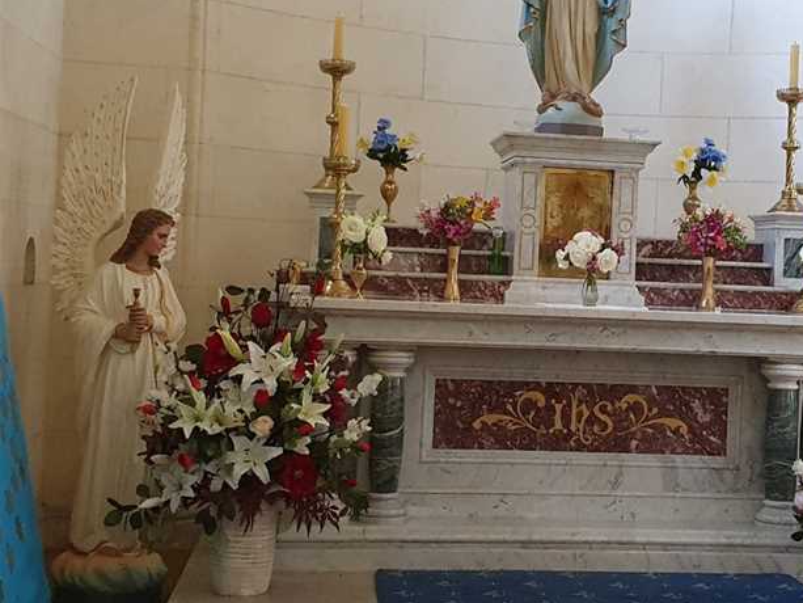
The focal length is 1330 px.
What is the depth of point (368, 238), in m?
7.072
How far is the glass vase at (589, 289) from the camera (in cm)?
735.5
